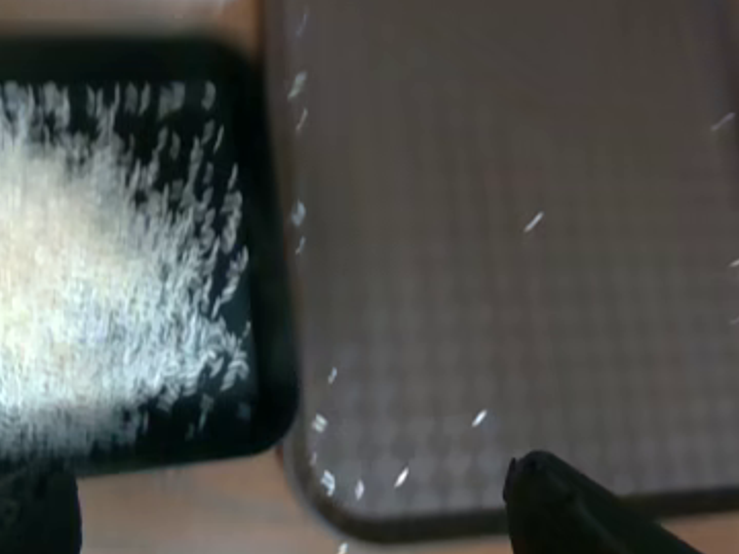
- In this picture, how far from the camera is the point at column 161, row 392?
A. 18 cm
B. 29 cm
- B
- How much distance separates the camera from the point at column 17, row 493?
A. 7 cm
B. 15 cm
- A
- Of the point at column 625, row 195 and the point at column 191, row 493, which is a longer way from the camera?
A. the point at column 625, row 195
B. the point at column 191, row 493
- A
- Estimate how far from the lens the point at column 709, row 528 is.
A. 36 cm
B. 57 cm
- A
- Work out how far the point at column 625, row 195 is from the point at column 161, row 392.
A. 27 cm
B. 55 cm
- A
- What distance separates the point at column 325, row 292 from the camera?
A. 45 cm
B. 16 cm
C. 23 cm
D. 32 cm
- D
